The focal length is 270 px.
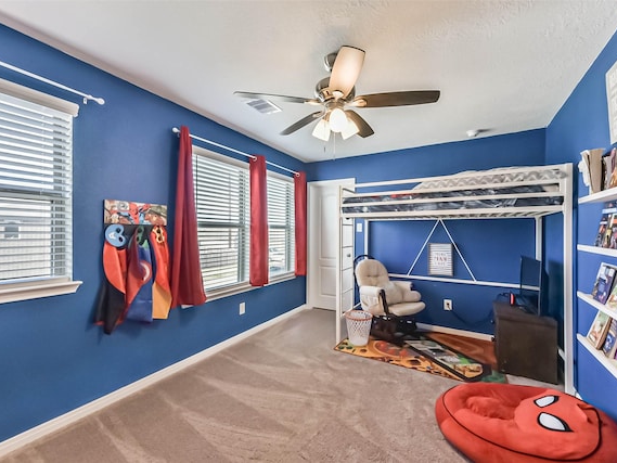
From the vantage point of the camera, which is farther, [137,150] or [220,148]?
[220,148]

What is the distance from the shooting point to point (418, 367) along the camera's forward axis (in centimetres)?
251

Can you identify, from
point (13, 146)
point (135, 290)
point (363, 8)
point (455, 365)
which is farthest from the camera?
point (455, 365)

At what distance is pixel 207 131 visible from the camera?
288cm

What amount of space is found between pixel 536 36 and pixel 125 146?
116 inches

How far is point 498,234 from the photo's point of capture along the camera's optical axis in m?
3.20

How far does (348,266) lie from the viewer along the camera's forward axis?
13.9ft

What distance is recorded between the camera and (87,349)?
199 cm

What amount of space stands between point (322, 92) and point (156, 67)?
50.2 inches

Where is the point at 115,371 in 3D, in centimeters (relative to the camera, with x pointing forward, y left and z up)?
(214, 147, -107)

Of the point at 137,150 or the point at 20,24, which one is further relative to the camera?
the point at 137,150

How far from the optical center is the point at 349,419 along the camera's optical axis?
1.85 m

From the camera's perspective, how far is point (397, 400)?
2036 mm

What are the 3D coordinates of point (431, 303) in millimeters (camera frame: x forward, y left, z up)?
(3543, -1639, -950)

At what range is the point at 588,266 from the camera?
182 cm

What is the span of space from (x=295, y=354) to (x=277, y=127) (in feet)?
8.12

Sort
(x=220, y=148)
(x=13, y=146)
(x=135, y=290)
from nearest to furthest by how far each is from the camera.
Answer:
(x=13, y=146) → (x=135, y=290) → (x=220, y=148)

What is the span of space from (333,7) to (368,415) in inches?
99.9

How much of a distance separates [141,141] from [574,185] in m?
3.51

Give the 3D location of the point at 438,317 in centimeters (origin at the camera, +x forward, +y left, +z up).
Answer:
(349, -172, -112)

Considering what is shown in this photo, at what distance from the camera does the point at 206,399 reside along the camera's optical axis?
6.93ft

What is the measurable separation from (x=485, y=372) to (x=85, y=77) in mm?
3992
